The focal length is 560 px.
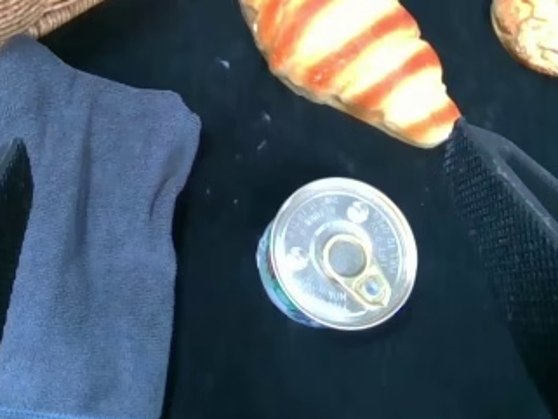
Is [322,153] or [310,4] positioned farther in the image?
[322,153]

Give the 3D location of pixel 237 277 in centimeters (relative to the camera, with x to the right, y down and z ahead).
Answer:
(-2.1, 3.2, 27.3)

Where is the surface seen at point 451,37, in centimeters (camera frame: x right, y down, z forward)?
(10.1, -10.3, 34.6)

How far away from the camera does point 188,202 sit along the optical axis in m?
0.275

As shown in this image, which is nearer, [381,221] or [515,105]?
[381,221]

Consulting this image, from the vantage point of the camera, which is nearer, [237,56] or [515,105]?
[237,56]

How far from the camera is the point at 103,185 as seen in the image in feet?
0.820

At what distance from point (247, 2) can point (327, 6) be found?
0.044 meters

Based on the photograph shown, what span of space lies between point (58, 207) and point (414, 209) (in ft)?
0.594

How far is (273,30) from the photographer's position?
284 millimetres

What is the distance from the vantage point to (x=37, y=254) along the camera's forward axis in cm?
22.9

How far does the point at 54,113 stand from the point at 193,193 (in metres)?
0.077

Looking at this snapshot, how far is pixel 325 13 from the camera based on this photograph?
0.278 m

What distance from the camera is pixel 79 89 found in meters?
0.257

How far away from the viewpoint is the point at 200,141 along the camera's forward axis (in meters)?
0.285

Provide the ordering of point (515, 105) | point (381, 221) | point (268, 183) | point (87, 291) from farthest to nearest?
point (515, 105), point (268, 183), point (381, 221), point (87, 291)

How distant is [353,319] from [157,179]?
4.20 inches

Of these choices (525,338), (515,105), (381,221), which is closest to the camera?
(525,338)

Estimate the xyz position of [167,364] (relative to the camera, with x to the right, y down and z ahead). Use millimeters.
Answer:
(-49, 67, 245)

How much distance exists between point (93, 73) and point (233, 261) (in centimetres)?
12.1

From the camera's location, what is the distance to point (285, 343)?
27.2cm

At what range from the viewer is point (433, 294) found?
298mm

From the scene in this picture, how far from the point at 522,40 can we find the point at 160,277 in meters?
0.245
